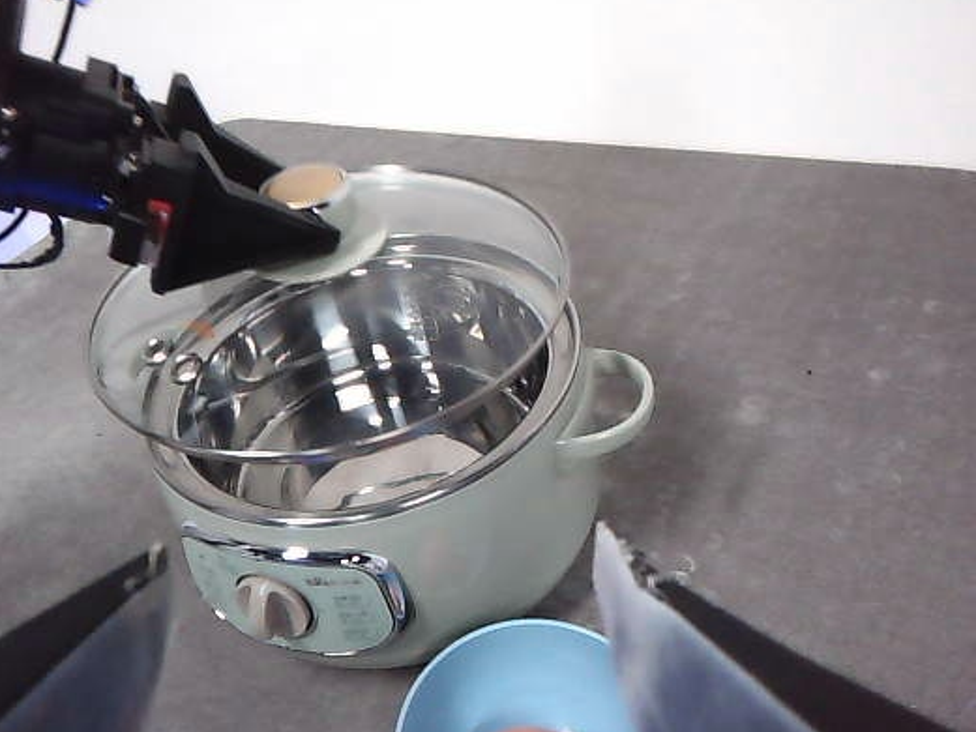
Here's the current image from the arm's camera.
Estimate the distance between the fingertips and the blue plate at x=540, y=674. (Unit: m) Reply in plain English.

Straight-line range from the fingertips to the blue plate at x=540, y=674: 0.295 meters.

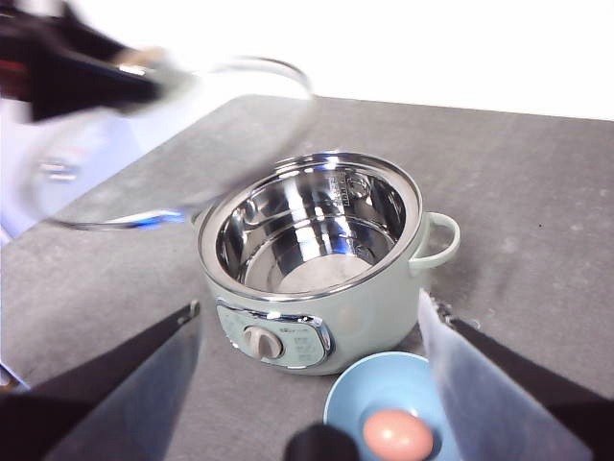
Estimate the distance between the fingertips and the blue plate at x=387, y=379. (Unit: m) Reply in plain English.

Straight-line range from the fingertips to the blue plate at x=387, y=379: 0.296 meters.

